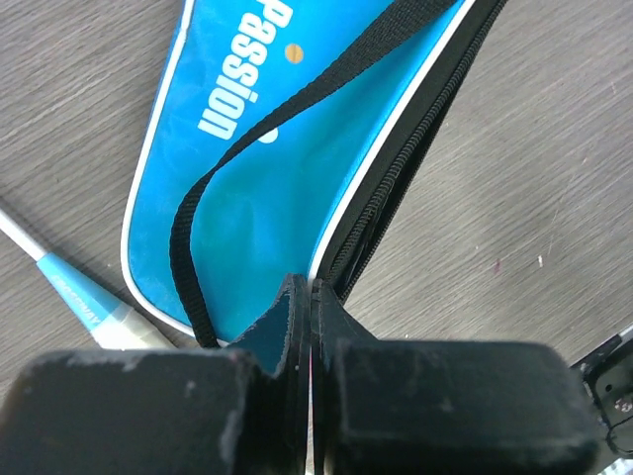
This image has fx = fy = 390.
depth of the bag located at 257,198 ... 18.1 centimetres
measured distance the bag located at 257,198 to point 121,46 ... 10.8 centimetres
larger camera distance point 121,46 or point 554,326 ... Point 554,326
